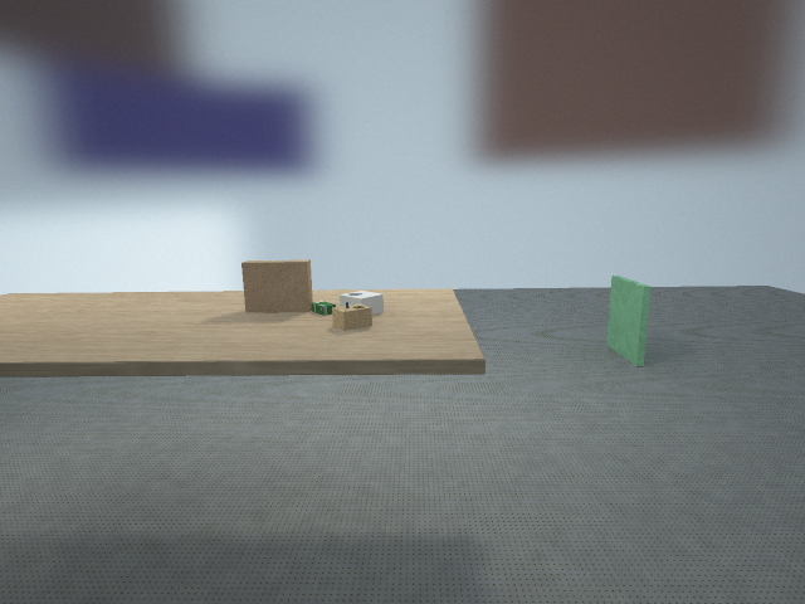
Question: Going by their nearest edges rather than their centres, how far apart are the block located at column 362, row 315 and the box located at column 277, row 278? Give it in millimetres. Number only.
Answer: 178

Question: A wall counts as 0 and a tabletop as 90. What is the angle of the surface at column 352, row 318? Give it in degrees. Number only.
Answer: 0

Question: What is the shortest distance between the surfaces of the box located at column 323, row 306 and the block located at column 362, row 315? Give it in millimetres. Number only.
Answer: 115

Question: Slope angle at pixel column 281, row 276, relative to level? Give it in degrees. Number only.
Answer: 90

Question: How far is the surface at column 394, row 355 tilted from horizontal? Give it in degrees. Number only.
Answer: 2

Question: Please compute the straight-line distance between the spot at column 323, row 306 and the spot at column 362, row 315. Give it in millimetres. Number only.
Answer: 176

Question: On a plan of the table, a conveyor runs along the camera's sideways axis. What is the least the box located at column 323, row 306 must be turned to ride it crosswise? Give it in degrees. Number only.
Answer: 39

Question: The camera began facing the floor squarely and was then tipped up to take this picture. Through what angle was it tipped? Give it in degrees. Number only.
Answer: 78

